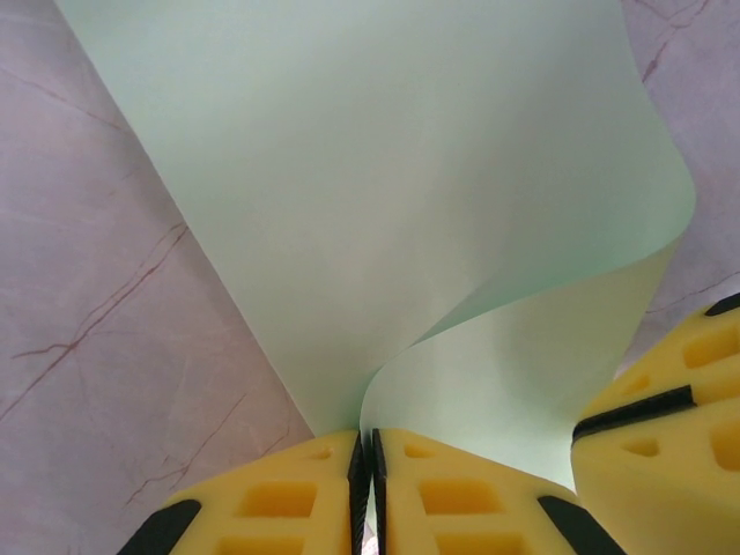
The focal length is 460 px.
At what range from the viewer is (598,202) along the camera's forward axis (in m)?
0.10

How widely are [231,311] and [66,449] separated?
3.4 cm

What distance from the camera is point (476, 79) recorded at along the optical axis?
3.32 inches

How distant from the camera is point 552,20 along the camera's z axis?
0.286ft

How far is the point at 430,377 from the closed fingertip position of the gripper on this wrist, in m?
0.02

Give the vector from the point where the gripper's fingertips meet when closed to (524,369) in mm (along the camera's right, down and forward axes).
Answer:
(35, -15, 9)

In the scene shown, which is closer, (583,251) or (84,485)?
(84,485)

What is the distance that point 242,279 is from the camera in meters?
0.08

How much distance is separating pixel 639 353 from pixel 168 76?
121mm

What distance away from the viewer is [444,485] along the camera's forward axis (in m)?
0.07

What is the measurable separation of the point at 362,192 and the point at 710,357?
72 millimetres

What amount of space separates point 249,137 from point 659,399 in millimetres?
81

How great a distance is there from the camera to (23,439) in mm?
71

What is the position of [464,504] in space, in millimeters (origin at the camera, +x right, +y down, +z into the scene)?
(16, 35, 70)

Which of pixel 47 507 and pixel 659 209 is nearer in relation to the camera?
pixel 47 507

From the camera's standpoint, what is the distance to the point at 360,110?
0.256 feet

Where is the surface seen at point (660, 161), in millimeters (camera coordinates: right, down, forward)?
(69, -27, 104)

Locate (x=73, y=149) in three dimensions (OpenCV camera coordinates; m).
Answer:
(-0.042, -0.019, 0.066)

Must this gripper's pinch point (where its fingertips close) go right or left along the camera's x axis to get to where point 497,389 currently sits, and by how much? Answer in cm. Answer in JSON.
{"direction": "right", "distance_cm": 2.9}

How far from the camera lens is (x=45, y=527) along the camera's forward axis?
7.5 cm

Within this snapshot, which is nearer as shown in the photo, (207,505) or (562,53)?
(207,505)

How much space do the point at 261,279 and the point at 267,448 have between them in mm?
33

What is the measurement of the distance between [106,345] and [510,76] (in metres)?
0.09

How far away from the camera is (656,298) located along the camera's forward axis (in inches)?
4.47

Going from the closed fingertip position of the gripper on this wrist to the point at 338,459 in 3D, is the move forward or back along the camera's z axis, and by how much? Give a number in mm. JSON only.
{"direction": "back", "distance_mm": 19}
